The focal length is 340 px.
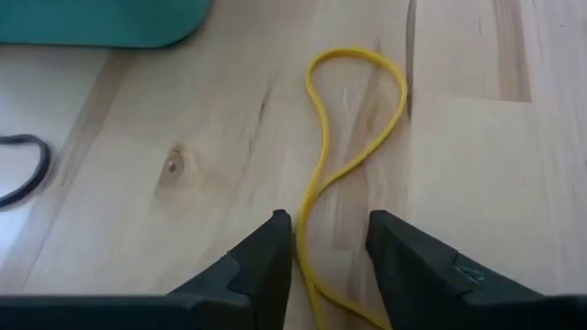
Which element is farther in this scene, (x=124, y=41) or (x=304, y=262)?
(x=124, y=41)

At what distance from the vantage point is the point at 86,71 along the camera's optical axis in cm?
14.4

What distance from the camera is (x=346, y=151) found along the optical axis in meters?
0.119

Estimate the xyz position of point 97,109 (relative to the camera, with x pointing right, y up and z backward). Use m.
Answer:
(-0.078, 0.022, -0.136)

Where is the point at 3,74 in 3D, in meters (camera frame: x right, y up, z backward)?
(-0.124, 0.039, -0.148)

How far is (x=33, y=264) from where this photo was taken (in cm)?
11.3

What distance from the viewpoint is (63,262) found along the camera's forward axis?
0.369ft

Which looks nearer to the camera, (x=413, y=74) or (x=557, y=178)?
(x=557, y=178)

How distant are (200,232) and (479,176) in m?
0.094

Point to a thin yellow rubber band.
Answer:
[348,152]

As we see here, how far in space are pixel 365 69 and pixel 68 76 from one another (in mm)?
123

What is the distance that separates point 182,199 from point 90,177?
1.44 inches

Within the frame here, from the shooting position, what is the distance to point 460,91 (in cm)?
12.4

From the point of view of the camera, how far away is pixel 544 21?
13.3 centimetres

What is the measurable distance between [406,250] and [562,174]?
2.78 inches

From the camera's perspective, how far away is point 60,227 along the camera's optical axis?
118 millimetres

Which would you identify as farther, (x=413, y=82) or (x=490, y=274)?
(x=413, y=82)

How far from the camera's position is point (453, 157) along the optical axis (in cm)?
11.4
